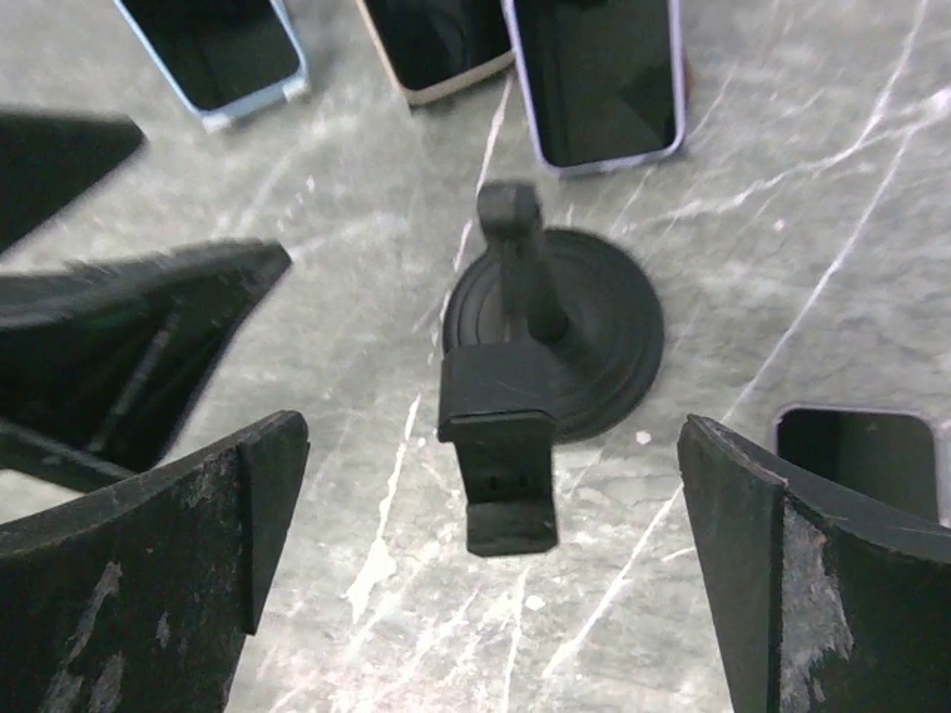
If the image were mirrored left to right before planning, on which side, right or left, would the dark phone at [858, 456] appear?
left
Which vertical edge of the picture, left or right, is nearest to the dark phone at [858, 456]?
right
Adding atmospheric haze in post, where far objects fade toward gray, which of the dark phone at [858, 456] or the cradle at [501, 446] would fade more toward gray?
the dark phone
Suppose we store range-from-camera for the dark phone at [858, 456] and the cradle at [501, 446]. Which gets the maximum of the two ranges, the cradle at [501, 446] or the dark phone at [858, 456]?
the dark phone
